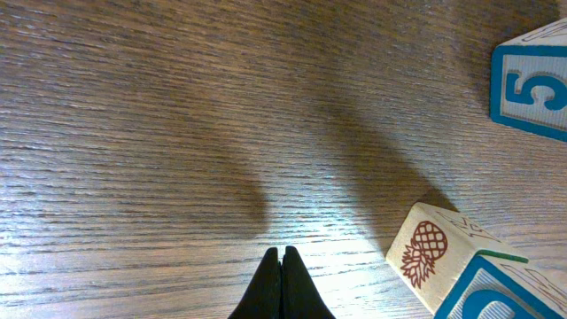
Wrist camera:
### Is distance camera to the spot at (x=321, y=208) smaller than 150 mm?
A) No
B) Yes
B

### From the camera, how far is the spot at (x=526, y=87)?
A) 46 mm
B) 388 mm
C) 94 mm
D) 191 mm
C

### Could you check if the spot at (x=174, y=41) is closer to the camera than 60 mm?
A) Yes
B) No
B

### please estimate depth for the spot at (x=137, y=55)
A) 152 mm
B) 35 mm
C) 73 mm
C

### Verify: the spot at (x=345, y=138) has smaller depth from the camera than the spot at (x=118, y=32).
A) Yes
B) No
B

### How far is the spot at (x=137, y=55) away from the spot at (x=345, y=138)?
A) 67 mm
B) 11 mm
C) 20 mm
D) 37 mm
A

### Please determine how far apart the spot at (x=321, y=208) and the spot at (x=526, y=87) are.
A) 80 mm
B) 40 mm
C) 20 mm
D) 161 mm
A

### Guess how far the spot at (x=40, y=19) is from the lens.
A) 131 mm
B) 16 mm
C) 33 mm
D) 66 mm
D

